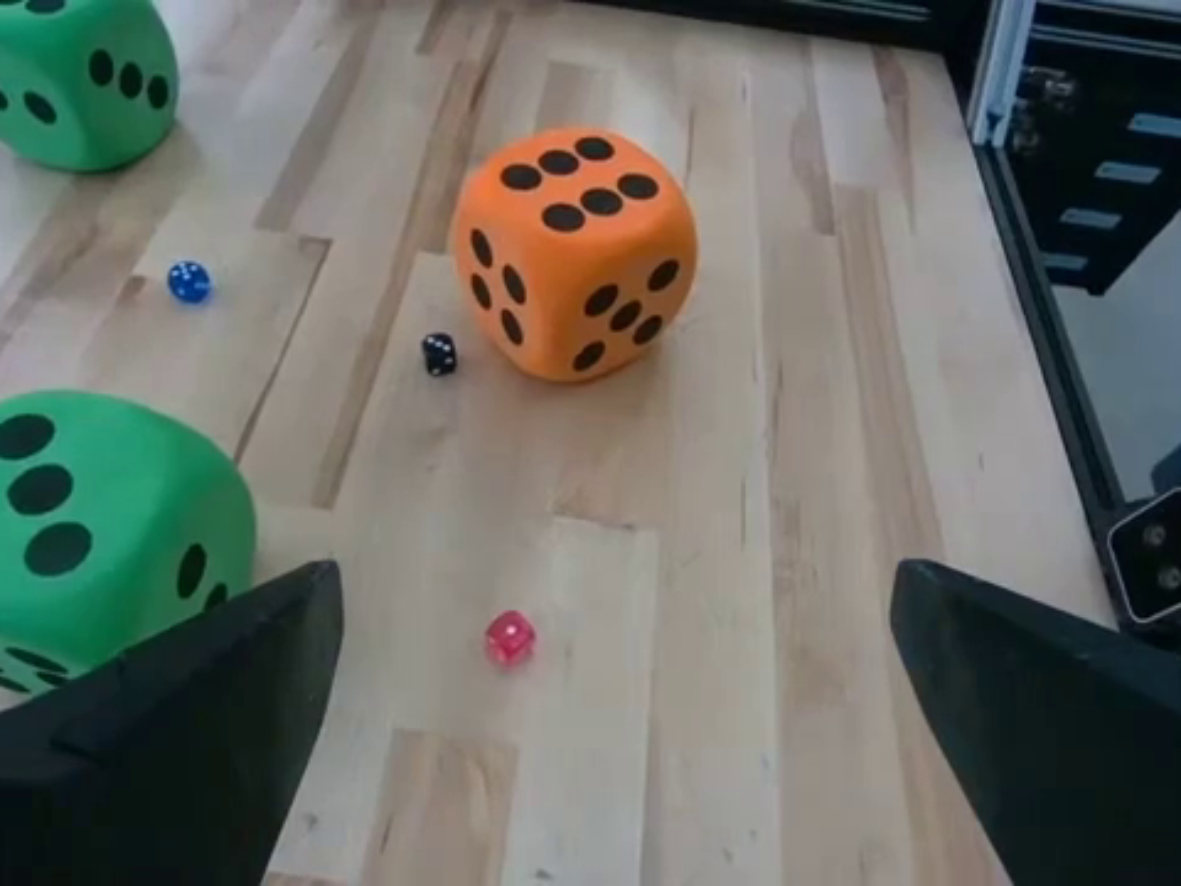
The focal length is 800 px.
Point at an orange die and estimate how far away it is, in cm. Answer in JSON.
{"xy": [574, 235], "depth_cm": 30.4}
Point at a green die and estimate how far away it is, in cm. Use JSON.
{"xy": [65, 540], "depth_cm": 21.5}
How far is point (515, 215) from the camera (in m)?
0.310
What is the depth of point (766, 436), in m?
0.356
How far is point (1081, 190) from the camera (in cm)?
62.6
